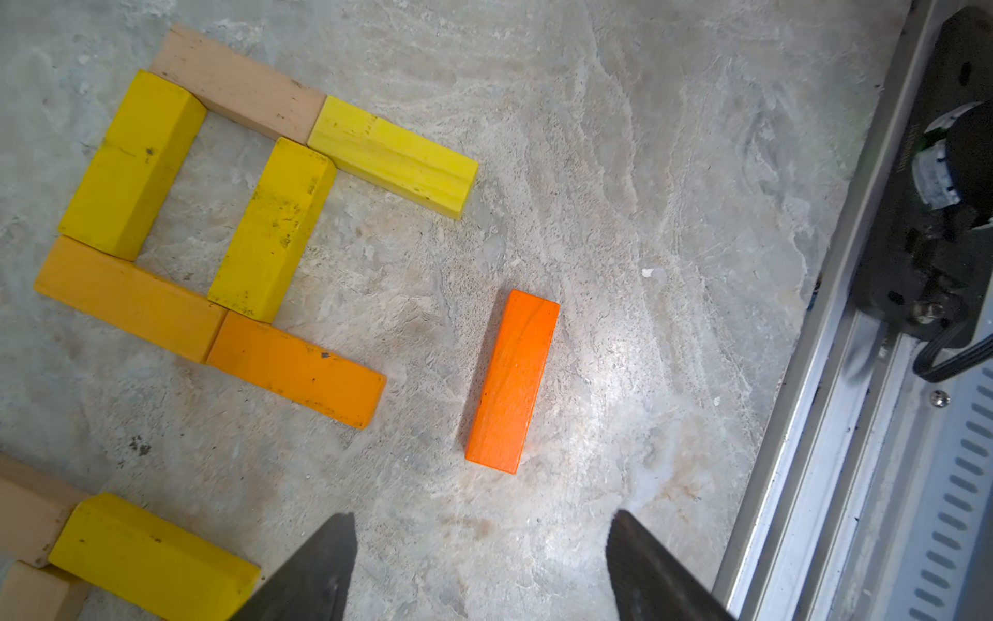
**Question:** Tell me the along-axis distance from the gripper's tips to the tan block at column 239, row 87. Measure in centimetres. Round it. Number only.
**Answer:** 16

**Question:** how far is the yellow block at column 125, row 184 in front of gripper along the direction its pointing
Measure in centimetres. Round it. Number only.
**Answer:** 13

**Question:** The orange wooden block at column 518, row 358 right of the gripper?
**Answer:** Yes.

**Question:** To point the jaws dead-on at the tan block at column 239, row 87, how much should they move horizontally and vertically in the tool frame in centimetres? Round it.
**Answer:** left by 13, up by 11

**Question:** From the end effector's own viewpoint, up or down to point at the yellow block at column 125, row 184?
**Answer:** up

**Question:** Should you shift left or right to be lined up with the yellow block at column 125, row 184?
**Answer:** left

